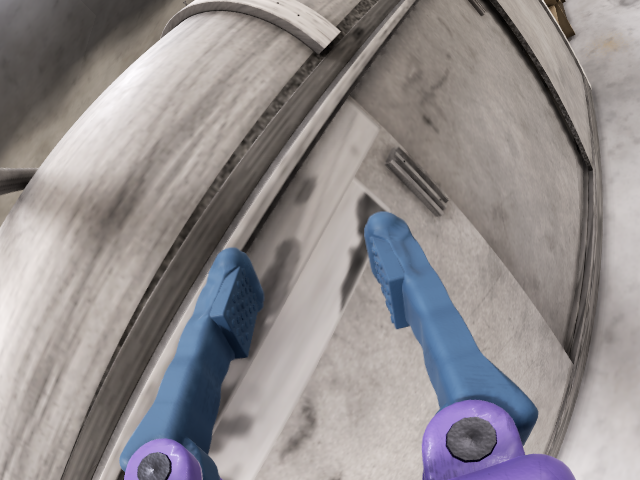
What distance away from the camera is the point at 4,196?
7.591 feet

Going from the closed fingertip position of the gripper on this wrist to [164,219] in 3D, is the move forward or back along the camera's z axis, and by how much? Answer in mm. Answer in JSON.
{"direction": "forward", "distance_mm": 57}

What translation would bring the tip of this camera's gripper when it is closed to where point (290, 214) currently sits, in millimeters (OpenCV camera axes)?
(-18, -28, 107)

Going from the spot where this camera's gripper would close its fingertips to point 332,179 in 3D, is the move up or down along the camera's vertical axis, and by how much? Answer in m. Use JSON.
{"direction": "up", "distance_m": 0.058}

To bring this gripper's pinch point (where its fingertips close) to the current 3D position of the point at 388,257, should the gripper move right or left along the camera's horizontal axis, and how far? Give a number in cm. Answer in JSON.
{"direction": "right", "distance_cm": 2.6}

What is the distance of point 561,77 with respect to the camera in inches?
28.52

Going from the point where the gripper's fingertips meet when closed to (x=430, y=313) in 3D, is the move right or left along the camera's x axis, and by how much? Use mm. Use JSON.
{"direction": "right", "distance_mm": 32}

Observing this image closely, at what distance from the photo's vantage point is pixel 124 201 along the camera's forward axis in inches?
7.20

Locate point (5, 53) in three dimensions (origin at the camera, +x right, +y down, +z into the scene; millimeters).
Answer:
(-2132, -1264, 1249)

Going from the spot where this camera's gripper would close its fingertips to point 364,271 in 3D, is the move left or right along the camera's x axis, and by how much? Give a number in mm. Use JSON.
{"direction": "right", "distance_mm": 40}

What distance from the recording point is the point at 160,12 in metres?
2.978

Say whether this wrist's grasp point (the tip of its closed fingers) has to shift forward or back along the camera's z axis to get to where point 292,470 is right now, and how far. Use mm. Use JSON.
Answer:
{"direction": "forward", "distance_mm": 86}

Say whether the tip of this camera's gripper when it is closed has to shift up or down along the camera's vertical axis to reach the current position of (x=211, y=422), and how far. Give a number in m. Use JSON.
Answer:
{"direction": "down", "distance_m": 0.043}

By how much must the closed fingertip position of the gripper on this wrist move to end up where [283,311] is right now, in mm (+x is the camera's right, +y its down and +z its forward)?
(-23, 42, 97)

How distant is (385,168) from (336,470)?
277 millimetres

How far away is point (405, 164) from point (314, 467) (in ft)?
0.918

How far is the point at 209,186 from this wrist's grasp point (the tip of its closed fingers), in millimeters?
111

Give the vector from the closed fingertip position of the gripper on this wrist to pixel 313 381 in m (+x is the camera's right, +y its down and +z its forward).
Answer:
(-0.001, 0.100, 0.104)

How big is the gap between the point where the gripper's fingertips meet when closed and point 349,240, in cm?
13.5

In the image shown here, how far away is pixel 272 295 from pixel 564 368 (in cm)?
65.8
